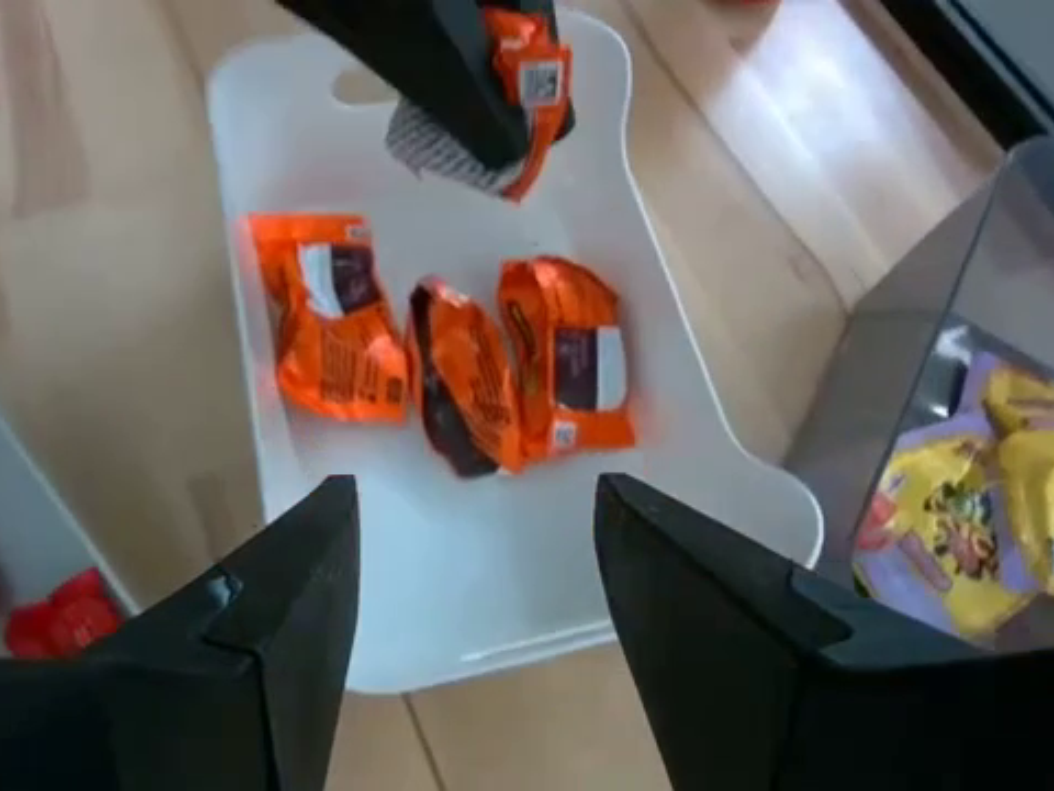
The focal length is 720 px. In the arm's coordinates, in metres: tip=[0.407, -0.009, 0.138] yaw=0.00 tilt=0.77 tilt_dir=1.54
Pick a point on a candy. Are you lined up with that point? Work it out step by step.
Candy: at (525, 69)
Spot straight below the gripper: (448, 618)
Gap right in the image ≈ 0.007 m
Gap up in the image ≈ 0.082 m
Image right, in the arm's axes = (cos(yaw), sin(yaw)) = (cos(0.00), sin(0.00)) = (1.000, 0.000)
Image up, in the arm's axes = (-sin(yaw), cos(yaw)) = (0.000, 1.000)
Move = gap right × image right + gap up × image up = 0.007 × (1.000, 0.000) + 0.082 × (0.000, 1.000) = (0.007, 0.082) m
Goal = tip + move = (0.407, -0.009) + (0.007, 0.082) = (0.414, 0.073) m
Length of the move = √(0.007² + 0.082²) = 0.082 m
Lined up (within 0.02 m)? 0.082 ≥ 0.02, so no
